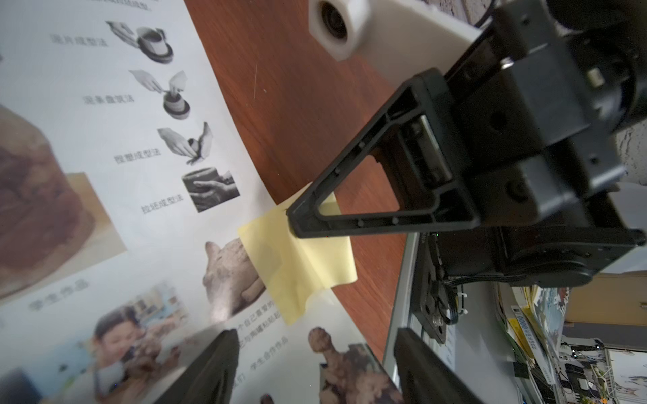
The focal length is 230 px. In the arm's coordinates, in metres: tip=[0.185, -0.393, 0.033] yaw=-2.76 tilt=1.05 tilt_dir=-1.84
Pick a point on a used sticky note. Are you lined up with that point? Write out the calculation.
Used sticky note: at (305, 265)
Spot straight below the gripper: (282, 323)
Gap right in the image: about 0.015 m
Gap up in the image: about 0.026 m
Image right, in the arm's axes = (cos(yaw), sin(yaw)) = (cos(-2.76), sin(-2.76)) = (-0.928, -0.372)
Image up, in the arm's axes = (-sin(yaw), cos(yaw)) = (0.372, -0.928)
Move = gap right * image right + gap up * image up = 0.015 * (-0.928, -0.372) + 0.026 * (0.372, -0.928) = (-0.004, -0.030) m
Target = tip + move = (0.185, -0.393) + (-0.004, -0.030) = (0.181, -0.423) m
Distance to move = sqrt((-0.004)^2 + (-0.030)^2) = 0.030 m
Lined up (within 0.02 m)? 0.030 >= 0.02, so no
